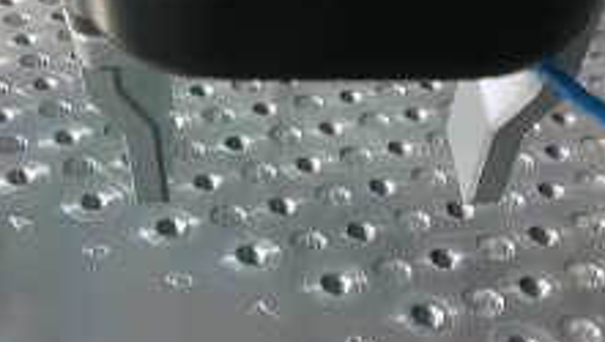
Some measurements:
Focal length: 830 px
Q1. What's the distance to the perforated table at (324, 337) from the camera position? Report lengths in cm.
A1. 16.8 centimeters

Q2. What's the distance to the spot at (258, 266) from the camera position? Report lengths in cm.
A2. 18.2 centimeters

Q3. What's the distance to the spot at (201, 140) from the camera position? Report lengths in cm.
A3. 21.9 centimeters

Q4. What's the distance to the spot at (72, 56) from the camera position? Report lengths in cm.
A4. 24.9 centimeters

Q5. What's the distance to the spot at (17, 307) from the camera position? Report lengths in cm.
A5. 16.2 centimeters

